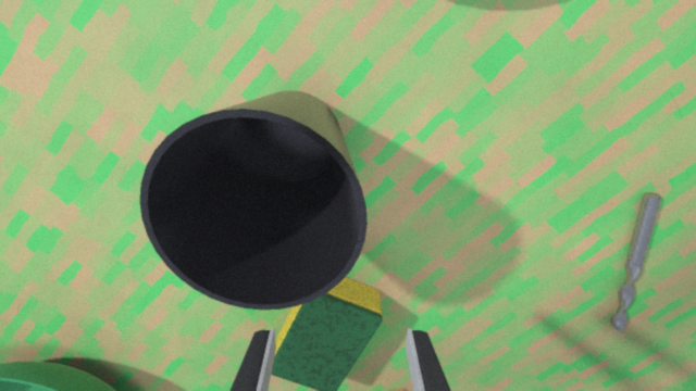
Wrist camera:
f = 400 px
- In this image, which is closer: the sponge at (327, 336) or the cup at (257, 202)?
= cup
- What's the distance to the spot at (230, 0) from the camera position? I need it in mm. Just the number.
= 226
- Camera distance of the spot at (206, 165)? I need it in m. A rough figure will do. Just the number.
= 0.20
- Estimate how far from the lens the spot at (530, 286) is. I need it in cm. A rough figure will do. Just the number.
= 31
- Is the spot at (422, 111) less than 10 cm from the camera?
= no
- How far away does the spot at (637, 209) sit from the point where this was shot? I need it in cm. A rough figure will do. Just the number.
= 28
